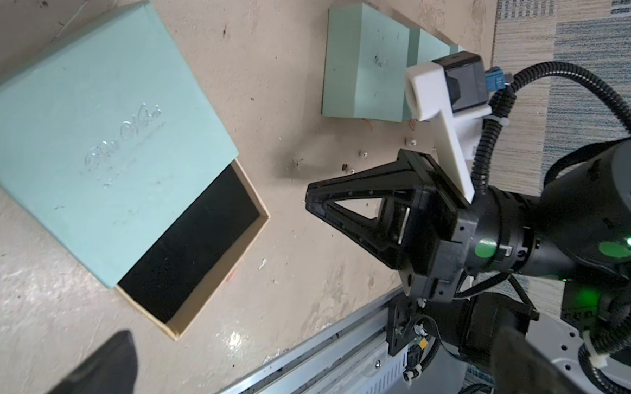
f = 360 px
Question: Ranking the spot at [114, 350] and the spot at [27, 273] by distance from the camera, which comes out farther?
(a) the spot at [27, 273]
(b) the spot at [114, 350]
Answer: (a)

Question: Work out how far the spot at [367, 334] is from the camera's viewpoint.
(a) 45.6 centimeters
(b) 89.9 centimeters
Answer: (a)

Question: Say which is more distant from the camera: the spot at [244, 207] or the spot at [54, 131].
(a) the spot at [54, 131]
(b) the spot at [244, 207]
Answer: (b)

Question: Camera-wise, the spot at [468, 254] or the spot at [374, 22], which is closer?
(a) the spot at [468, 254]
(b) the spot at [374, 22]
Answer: (a)

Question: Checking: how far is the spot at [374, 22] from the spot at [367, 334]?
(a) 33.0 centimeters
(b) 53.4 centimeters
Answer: (a)

